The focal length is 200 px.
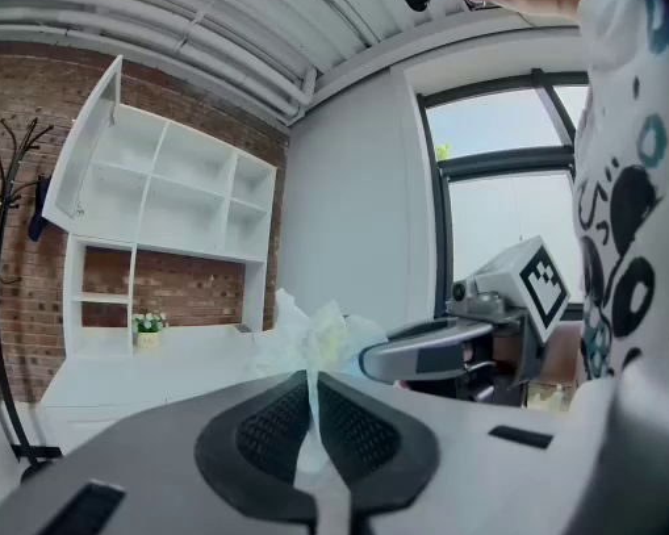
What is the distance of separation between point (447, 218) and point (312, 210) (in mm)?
912

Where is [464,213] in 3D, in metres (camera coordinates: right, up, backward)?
(0.812, 0.334, -1.128)

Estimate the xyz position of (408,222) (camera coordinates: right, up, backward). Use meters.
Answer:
(0.388, 0.234, -1.019)

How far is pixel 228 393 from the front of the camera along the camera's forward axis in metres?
0.066

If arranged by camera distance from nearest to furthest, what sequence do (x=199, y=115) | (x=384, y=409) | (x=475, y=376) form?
(x=384, y=409)
(x=475, y=376)
(x=199, y=115)

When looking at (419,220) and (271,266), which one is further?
(271,266)

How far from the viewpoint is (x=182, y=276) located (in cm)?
100.0

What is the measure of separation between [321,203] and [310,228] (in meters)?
0.195

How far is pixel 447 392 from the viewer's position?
174 millimetres

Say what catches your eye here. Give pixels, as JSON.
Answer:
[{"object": "pack", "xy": [312, 331]}]

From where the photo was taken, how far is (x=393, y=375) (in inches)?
5.64

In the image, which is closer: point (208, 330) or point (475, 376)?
point (475, 376)

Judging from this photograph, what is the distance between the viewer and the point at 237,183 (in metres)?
1.241

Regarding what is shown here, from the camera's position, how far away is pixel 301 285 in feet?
4.641

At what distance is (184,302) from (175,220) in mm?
511

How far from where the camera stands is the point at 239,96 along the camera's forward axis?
1237 mm

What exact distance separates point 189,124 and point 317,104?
44.30 inches

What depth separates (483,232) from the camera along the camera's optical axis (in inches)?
41.80
